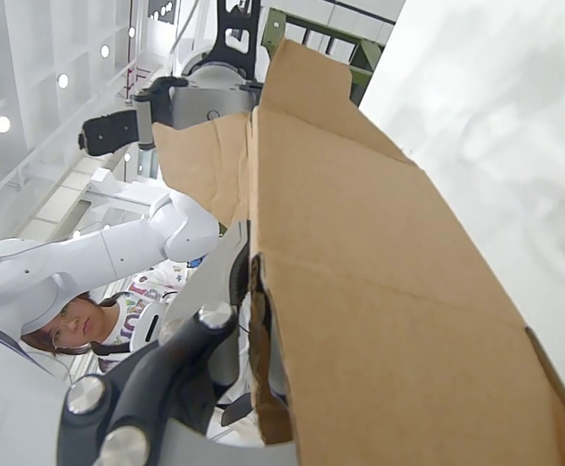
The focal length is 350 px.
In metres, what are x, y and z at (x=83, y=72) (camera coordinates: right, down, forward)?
(-3.235, -2.609, 5.138)

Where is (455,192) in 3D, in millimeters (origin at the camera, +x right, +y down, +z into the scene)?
(158, -39, 310)

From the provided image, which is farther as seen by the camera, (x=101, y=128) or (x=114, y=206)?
(x=114, y=206)

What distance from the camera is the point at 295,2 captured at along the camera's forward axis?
135.9cm

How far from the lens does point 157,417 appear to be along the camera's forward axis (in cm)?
6.3

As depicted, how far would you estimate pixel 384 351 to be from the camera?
7.0cm

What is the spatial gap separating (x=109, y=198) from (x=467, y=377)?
591.2cm

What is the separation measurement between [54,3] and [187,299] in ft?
19.565

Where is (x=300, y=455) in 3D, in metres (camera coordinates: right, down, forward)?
(0.003, 0.037, 0.057)

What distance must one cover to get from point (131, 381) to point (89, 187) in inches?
236.49

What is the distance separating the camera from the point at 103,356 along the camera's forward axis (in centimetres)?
95.0

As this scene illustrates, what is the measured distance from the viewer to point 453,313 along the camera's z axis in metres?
0.085

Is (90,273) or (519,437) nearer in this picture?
(519,437)

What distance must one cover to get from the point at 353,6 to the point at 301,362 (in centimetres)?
158.4

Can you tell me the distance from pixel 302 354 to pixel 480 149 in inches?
11.49

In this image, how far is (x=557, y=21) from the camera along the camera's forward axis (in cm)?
22.1

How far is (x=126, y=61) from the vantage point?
19.641ft

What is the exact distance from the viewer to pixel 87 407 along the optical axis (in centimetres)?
6.7

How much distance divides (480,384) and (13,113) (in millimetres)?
5810

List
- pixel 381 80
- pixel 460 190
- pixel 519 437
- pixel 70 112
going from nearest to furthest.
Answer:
1. pixel 519 437
2. pixel 460 190
3. pixel 381 80
4. pixel 70 112

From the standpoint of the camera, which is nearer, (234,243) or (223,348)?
(223,348)

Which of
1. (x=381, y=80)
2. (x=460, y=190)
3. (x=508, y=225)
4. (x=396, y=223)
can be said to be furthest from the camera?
(x=381, y=80)

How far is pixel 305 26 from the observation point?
941 mm
